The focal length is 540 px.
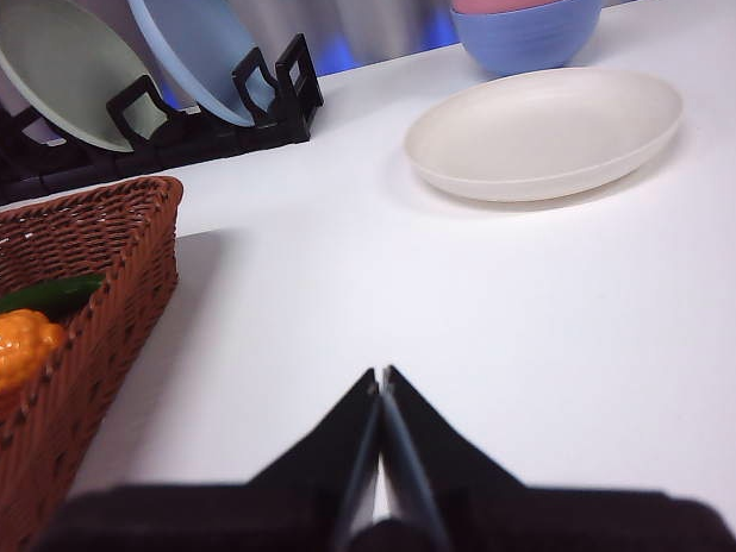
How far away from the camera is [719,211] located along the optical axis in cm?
30.7

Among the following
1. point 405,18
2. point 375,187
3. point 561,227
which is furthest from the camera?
point 405,18

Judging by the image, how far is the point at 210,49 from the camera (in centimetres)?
57.7

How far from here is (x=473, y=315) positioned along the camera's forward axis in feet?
0.954

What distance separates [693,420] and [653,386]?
21mm

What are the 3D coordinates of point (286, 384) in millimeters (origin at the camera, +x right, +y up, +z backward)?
(-43, -58, -284)

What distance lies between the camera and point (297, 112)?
55.0 centimetres

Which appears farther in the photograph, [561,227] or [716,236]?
[561,227]

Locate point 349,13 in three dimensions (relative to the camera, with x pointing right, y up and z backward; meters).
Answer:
(-0.024, 0.348, -0.716)

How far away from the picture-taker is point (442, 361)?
0.270 m

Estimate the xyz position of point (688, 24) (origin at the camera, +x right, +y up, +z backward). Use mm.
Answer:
(342, 269, -565)

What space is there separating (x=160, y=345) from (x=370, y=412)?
10.64 inches

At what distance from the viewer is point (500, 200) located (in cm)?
35.6

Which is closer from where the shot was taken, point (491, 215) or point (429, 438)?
point (429, 438)

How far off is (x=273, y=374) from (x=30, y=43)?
1.591 ft

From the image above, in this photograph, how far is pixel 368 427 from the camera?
0.100 metres

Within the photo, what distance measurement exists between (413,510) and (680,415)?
0.173 metres

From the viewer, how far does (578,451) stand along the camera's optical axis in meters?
0.213

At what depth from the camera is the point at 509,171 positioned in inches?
15.80

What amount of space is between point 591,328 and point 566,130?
0.741 feet

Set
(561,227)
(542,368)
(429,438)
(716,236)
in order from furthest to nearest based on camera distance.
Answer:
(561,227), (716,236), (542,368), (429,438)

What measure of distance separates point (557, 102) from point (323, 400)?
0.344m

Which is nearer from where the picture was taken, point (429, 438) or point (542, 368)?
point (429, 438)
